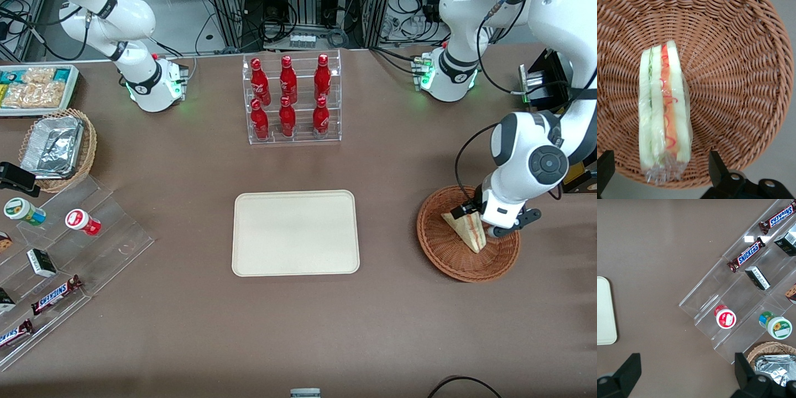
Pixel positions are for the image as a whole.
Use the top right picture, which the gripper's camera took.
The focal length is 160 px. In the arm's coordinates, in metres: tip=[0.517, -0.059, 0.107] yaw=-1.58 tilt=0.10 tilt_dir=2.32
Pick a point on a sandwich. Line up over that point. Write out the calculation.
Sandwich: at (663, 112)
Going straight down, the gripper lands at: (662, 153)
Error right in the image ~ 0.001 m
Error up in the image ~ 0.042 m
Image right, in the arm's axes = (cos(yaw), sin(yaw)) = (cos(-1.58), sin(-1.58)) = (-0.009, -1.000)
Image up, in the arm's axes = (-sin(yaw), cos(yaw)) = (1.000, -0.009)
Move = error right * image right + error up * image up = 0.001 * (-0.009, -1.000) + 0.042 * (1.000, -0.009) = (0.042, -0.001) m
Target = tip + move = (0.517, -0.059) + (0.042, -0.001) = (0.559, -0.060) m
Distance to move = sqrt(0.042**2 + (-0.001)**2) = 0.042 m
Lined up before moving (within 0.02 m)? 0.042 >= 0.02, so no
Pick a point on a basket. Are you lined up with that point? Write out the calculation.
Basket: at (740, 82)
Going straight down, the gripper lands at: (662, 153)
Error right in the image ~ 0.101 m
Error up in the image ~ 0.061 m
Image right, in the arm's axes = (cos(yaw), sin(yaw)) = (cos(-1.58), sin(-1.58)) = (-0.009, -1.000)
Image up, in the arm's axes = (-sin(yaw), cos(yaw)) = (1.000, -0.009)
Move = error right * image right + error up * image up = 0.101 * (-0.009, -1.000) + 0.061 * (1.000, -0.009) = (0.060, -0.102) m
Target = tip + move = (0.517, -0.059) + (0.060, -0.102) = (0.577, -0.161) m
Distance to move = sqrt(0.060**2 + (-0.102)**2) = 0.118 m
Lined up (within 0.02 m)? 0.118 >= 0.02, so no
